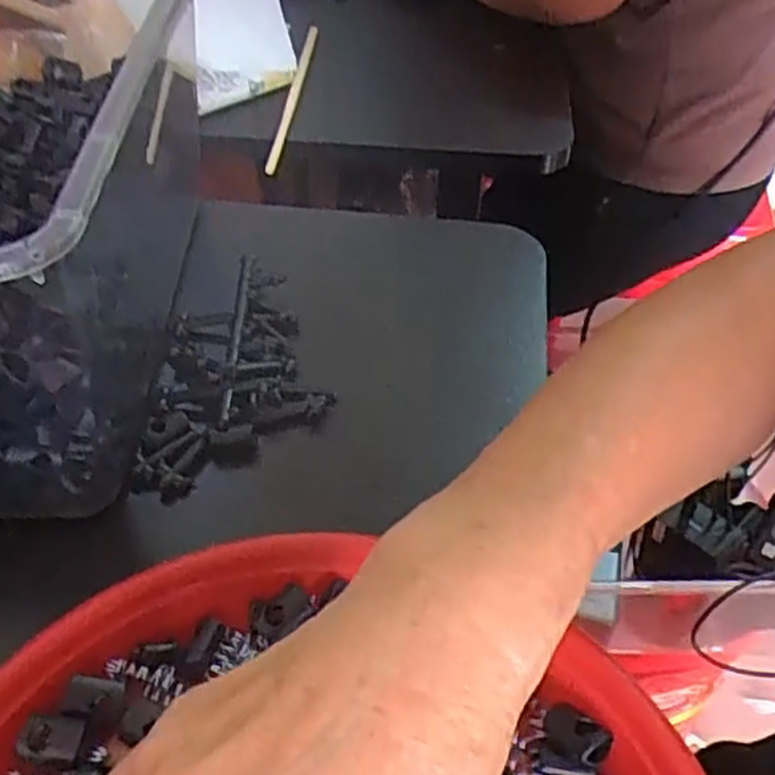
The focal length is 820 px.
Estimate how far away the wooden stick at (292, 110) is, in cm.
58.3
